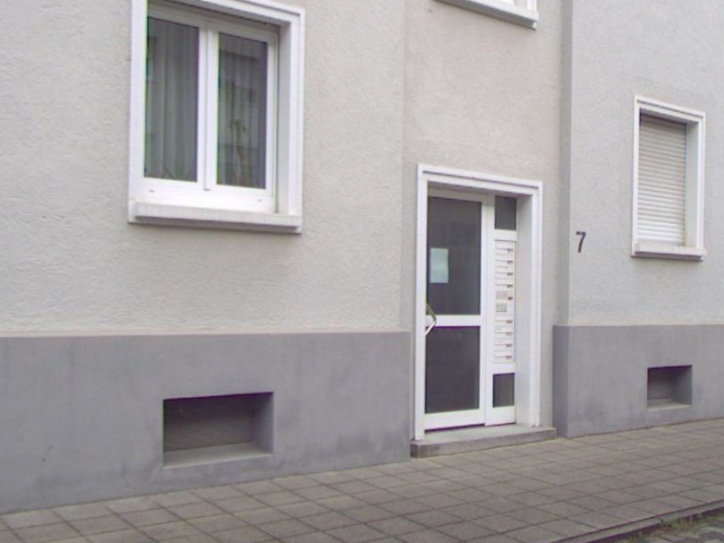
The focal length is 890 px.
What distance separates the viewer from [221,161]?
682 cm

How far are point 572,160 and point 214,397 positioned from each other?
4171 millimetres

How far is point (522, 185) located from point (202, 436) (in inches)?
149

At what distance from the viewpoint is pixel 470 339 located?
27.2 ft

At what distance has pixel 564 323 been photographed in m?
8.41

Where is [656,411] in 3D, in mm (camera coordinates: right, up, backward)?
(3100, -1415, -9081)

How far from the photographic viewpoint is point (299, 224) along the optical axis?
6.66 meters

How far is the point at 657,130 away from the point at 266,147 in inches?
191

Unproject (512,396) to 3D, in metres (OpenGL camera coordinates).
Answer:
(1.47, -1.17, -8.49)

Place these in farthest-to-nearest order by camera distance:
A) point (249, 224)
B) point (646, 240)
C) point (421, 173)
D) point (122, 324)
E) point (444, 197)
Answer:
point (646, 240), point (444, 197), point (421, 173), point (249, 224), point (122, 324)

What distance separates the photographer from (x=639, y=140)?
29.8 ft

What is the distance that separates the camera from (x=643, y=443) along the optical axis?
26.4 feet

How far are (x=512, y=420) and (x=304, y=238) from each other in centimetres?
301

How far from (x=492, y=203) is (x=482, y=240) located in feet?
1.16

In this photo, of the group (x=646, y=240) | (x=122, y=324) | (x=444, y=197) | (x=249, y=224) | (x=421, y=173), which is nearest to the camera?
(x=122, y=324)

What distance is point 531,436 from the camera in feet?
26.4

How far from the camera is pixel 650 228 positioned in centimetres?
942

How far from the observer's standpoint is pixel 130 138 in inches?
235

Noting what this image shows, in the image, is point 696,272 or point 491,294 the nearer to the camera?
point 491,294

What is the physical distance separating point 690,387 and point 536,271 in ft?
8.68

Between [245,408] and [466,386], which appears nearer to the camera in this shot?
[245,408]

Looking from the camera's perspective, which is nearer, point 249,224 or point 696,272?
point 249,224

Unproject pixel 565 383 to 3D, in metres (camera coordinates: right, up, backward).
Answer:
(1.95, -1.04, -8.35)
